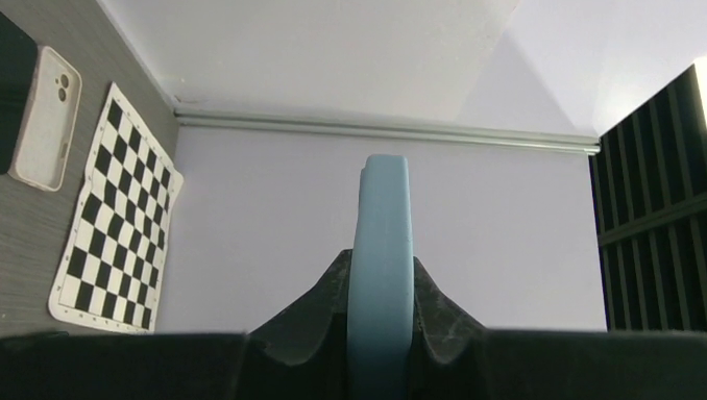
(1) What's the z-distance of the spot at <466, 201> from the camera?
Solution: About 986 mm.
(2) Find out if the spot at <133, 318> is farther than 500 mm from the camera
(yes/no)
Solution: Yes
(3) How far away from the viewer does the spot at <693, 325> sit?
Solution: Close to 2012 mm.
(4) i need the depth for the spot at <554, 158>
Solution: 1027 mm from the camera.
(5) More than 1000 mm between the camera and the spot at <687, 139>? (yes/no)
Solution: Yes
(6) How far is the spot at <683, 218> located from the spot at <687, 139>?
Solution: Roughly 403 mm in a straight line.
(7) i need the depth for the spot at <683, 218>
Solution: The camera is 2113 mm from the spot at <683, 218>.
(8) Is the spot at <346, 365> more than 200 mm from where the picture was taken? (yes/no)
Solution: No
